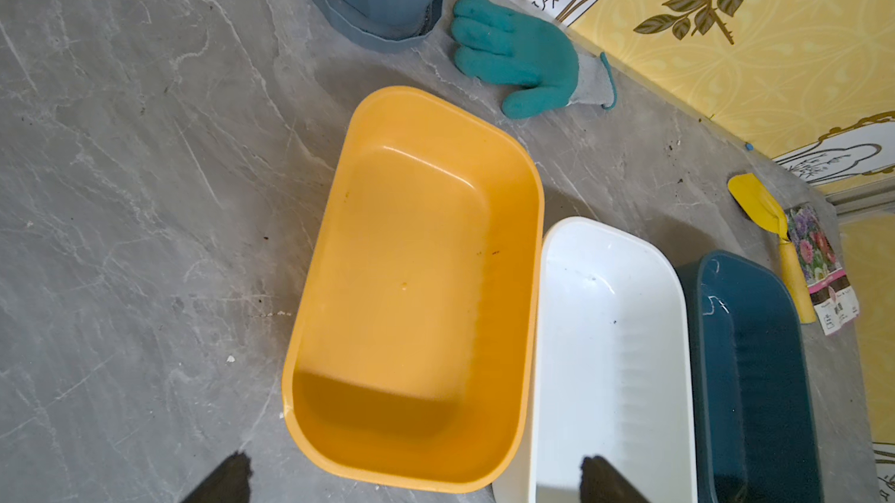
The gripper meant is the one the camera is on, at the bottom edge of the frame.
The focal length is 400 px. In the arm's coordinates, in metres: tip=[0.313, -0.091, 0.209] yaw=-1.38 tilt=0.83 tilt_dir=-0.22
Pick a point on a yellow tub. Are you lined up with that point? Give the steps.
Yellow tub: pixel (407, 364)
Going straight down, the gripper lands at: (306, 419)
Offset right in the image ≈ 0.084 m
Offset up in the image ≈ 0.030 m
Image right, in the arm's axes = (cos(yaw), sin(yaw)) = (cos(-1.38), sin(-1.38)) = (0.190, -0.982)
Image up, in the arm's axes = (-sin(yaw), cos(yaw)) = (0.982, 0.190)
Move = offset right × image right + offset up × image up = 0.084 × (0.190, -0.982) + 0.030 × (0.982, 0.190) = (0.045, -0.077) m
New position = tip + move = (0.313, -0.091) + (0.045, -0.077) = (0.358, -0.168) m
Distance to move = √(0.045² + (-0.077)²) = 0.089 m
Lined up (within 0.02 m)? 0.089 ≥ 0.02, so no
